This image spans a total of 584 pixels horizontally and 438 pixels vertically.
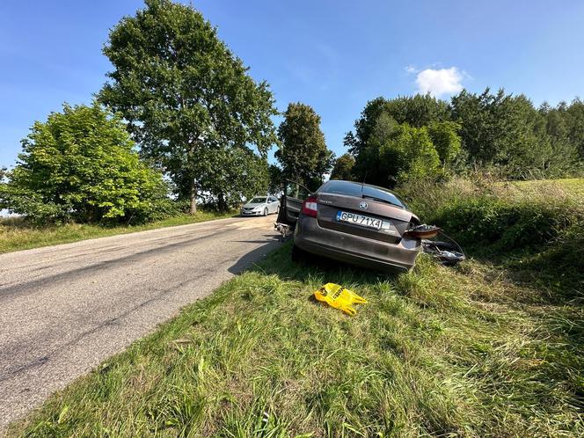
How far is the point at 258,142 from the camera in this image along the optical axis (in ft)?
65.9

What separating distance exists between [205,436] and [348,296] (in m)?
1.91

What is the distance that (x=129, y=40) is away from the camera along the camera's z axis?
15.7 metres

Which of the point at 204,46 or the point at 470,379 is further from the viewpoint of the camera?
the point at 204,46

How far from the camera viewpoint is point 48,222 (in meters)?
9.43

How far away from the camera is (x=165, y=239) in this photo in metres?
7.83

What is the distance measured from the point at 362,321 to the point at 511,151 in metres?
35.9

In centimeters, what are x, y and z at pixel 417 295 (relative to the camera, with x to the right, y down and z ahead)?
(154, 94, 304)

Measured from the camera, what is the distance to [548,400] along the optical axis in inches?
60.5

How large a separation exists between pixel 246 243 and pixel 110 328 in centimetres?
461

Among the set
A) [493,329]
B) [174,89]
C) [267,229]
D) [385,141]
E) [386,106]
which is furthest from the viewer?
[386,106]

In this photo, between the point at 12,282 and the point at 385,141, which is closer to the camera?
the point at 12,282

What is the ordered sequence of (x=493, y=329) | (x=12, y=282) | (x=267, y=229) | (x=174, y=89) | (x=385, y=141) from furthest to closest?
(x=385, y=141) → (x=174, y=89) → (x=267, y=229) → (x=12, y=282) → (x=493, y=329)

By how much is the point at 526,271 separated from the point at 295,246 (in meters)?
3.39

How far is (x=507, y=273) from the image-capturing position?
371 cm

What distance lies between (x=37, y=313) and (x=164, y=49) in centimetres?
1950

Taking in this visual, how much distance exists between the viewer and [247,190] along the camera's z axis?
20.6 meters

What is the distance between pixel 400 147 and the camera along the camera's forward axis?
17938 millimetres

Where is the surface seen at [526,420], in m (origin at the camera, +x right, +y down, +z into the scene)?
(1.34, 1.15, 1.41)

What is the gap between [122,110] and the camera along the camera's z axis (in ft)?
51.1

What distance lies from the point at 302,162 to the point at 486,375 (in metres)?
33.9

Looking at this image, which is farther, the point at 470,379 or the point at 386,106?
the point at 386,106

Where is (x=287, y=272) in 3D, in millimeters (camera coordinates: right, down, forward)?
(-75, 820, 3807)
